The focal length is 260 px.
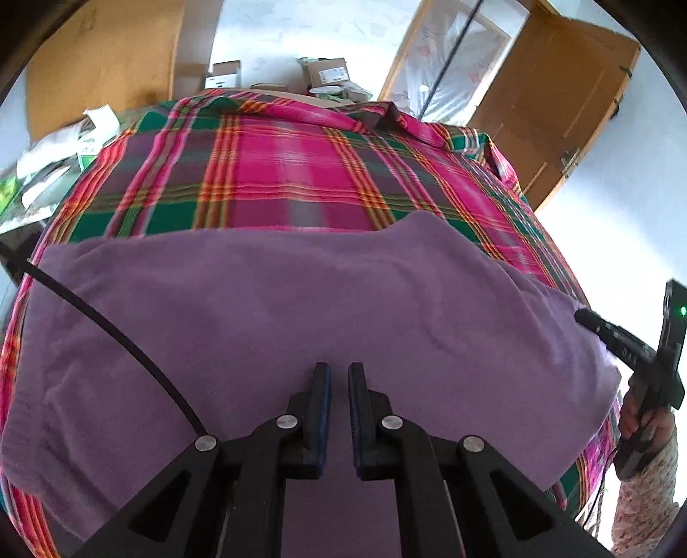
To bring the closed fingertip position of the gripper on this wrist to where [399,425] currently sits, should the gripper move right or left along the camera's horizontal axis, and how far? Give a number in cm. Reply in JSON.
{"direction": "right", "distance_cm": 1.8}

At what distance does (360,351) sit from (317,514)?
3.39 inches

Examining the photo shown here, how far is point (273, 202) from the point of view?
0.20 meters

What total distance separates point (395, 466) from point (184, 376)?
0.10 metres

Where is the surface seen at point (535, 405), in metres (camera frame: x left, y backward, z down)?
(-0.147, -0.149, 0.079)

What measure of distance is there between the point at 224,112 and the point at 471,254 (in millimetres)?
353

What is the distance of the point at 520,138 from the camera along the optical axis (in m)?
1.06

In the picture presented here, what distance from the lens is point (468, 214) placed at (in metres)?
0.30

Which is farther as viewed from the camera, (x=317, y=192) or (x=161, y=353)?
(x=317, y=192)

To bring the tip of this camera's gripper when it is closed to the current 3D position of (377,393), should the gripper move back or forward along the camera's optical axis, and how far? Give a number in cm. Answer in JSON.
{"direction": "back", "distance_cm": 3.5}

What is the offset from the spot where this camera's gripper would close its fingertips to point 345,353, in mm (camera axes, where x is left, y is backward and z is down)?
(-3, -1, -9)

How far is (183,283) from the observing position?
12.0 centimetres

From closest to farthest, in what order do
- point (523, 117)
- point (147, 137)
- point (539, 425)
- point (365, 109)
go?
point (539, 425)
point (147, 137)
point (365, 109)
point (523, 117)

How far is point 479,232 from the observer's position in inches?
11.05

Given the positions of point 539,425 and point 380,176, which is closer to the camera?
point 539,425

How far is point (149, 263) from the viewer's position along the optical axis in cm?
12.1

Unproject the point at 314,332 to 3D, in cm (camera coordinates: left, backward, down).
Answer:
(1.4, -13.1, 1.6)

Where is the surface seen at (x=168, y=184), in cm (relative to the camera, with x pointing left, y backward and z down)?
(15.1, -17.8, -10.2)

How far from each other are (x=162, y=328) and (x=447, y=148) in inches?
21.96

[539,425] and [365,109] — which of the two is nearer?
[539,425]

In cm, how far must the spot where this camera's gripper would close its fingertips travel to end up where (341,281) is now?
5.1

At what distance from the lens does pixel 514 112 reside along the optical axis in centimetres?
106.7

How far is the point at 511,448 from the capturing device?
0.421ft

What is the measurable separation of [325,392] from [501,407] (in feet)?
0.42

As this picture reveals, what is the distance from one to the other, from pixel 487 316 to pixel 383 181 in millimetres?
183

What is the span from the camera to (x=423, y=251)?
0.620ft

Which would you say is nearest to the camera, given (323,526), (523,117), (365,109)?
(323,526)
